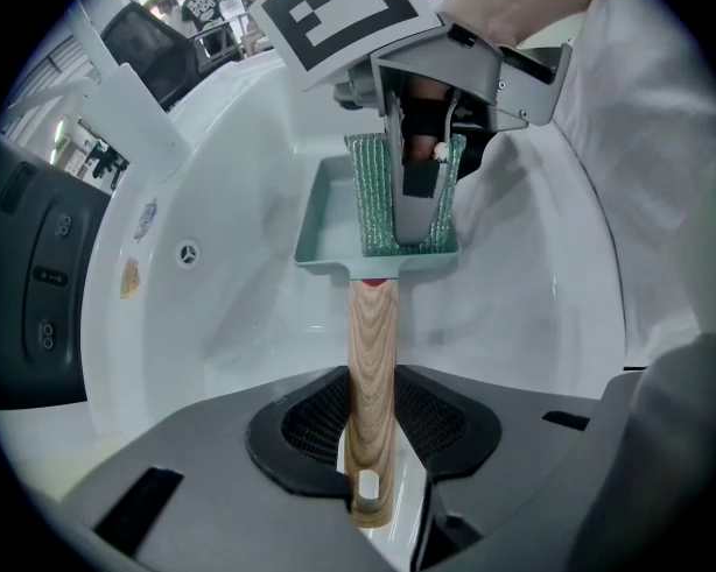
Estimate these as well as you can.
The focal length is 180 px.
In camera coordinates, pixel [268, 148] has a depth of 0.207 m.
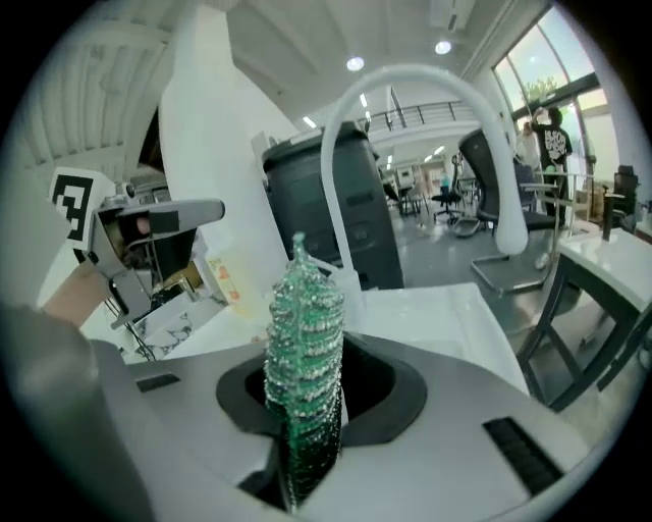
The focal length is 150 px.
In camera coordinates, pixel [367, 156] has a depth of 0.573 m.
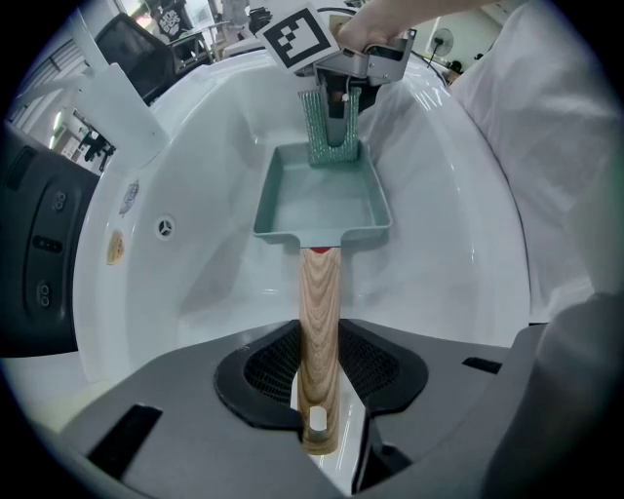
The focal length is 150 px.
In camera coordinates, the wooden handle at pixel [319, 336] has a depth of 0.098 m.
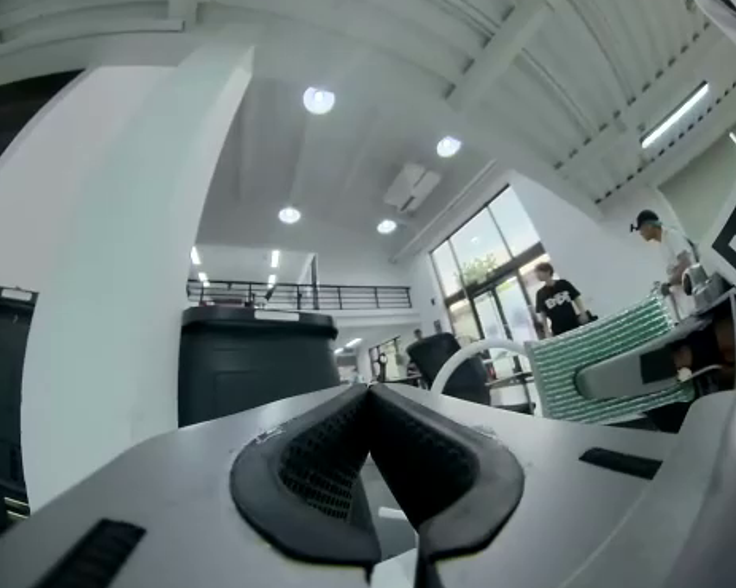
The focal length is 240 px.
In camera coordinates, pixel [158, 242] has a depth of 0.359 m.
